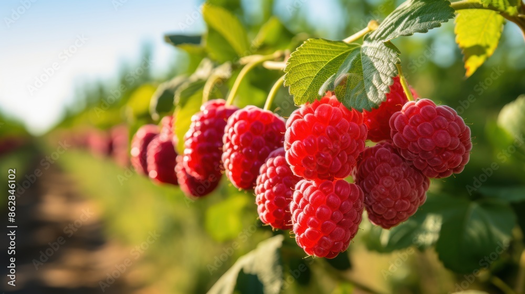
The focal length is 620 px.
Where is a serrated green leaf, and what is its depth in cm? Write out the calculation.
Position in the image: (473, 234)
Endpoints: (442, 261), (508, 206)
Apparent size = √((508 − 442)² + (261 − 206)²) = 86 px
True size ≈ 3.4 cm
Depth = focal length × true size ÷ apparent size = 620 × 3.4 ÷ 86 = 24.5 cm
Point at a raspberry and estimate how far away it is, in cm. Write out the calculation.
Position in the image: (324, 139)
Endpoints: (298, 175), (346, 108)
Apparent size = √((346 − 298)² + (175 − 108)²) = 82 px
True size ≈ 2.1 cm
Depth = focal length × true size ÷ apparent size = 620 × 2.1 ÷ 82 = 15.9 cm
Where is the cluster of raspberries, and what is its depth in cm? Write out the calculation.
Position in the image: (315, 161)
Endpoints: (134, 161), (467, 161)
Apparent size = 467 − 134 = 333 px
True size ≈ 8.9 cm
Depth = focal length × true size ÷ apparent size = 620 × 8.9 ÷ 333 = 16.6 cm
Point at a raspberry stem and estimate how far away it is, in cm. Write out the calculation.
Position in the image: (247, 70)
Endpoints: (226, 103), (282, 51)
Apparent size = √((282 − 226)² + (103 − 51)²) = 76 px
True size ≈ 2.8 cm
Depth = focal length × true size ÷ apparent size = 620 × 2.8 ÷ 76 = 22.8 cm
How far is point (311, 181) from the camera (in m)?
0.166
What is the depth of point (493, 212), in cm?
24.8
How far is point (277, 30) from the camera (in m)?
0.281
